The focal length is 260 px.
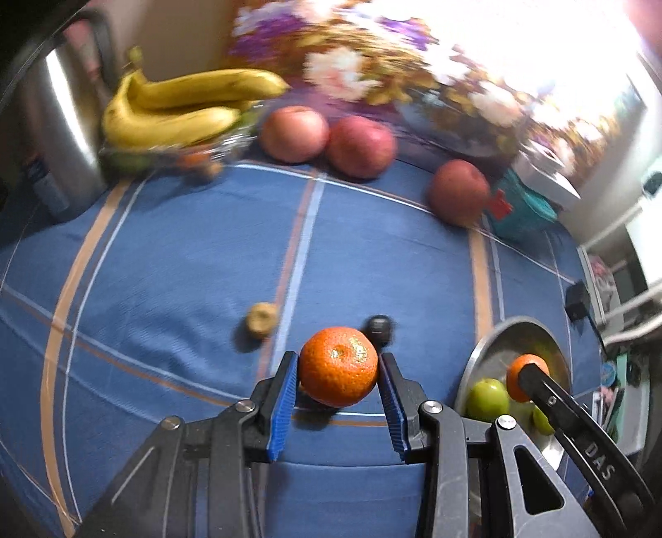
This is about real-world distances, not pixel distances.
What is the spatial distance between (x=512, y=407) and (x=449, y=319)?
0.138m

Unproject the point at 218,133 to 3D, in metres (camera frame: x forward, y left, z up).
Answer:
(0.191, 0.113, 0.152)

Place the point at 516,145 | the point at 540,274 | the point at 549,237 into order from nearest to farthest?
1. the point at 516,145
2. the point at 540,274
3. the point at 549,237

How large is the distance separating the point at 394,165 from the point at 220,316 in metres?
0.284

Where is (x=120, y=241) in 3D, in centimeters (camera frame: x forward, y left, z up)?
(18.3, 21.5, 5.0)

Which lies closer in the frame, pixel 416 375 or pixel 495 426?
pixel 495 426

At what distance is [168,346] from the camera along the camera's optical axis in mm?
166

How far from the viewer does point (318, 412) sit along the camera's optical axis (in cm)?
17.8

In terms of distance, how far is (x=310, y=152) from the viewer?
248mm

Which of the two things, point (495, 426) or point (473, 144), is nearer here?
point (495, 426)

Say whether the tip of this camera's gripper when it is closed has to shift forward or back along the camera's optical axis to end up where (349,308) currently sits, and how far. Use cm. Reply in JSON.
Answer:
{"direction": "forward", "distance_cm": 8.5}

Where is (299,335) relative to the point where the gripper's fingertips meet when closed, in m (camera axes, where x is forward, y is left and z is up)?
(0.067, 0.028, 0.000)

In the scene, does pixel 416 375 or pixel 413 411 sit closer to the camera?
pixel 413 411

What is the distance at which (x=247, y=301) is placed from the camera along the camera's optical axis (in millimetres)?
197

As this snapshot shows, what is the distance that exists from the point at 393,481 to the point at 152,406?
0.673 feet

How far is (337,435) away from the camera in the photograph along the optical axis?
174 millimetres

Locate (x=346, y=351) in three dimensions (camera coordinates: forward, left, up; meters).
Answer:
(0.112, -0.005, -0.027)

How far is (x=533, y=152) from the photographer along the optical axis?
0.207 m

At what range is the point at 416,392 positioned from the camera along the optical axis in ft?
0.279

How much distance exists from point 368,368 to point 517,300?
280 millimetres

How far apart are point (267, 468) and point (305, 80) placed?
39.3 centimetres

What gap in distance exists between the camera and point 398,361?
0.207 meters

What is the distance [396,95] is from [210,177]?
238mm

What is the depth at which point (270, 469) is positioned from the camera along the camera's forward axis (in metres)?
0.152

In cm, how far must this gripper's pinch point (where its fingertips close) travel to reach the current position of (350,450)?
10.0

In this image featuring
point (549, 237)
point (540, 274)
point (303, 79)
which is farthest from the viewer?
point (549, 237)

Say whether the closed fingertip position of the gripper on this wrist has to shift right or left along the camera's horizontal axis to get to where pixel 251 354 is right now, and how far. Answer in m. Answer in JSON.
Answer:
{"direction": "left", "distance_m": 0.064}
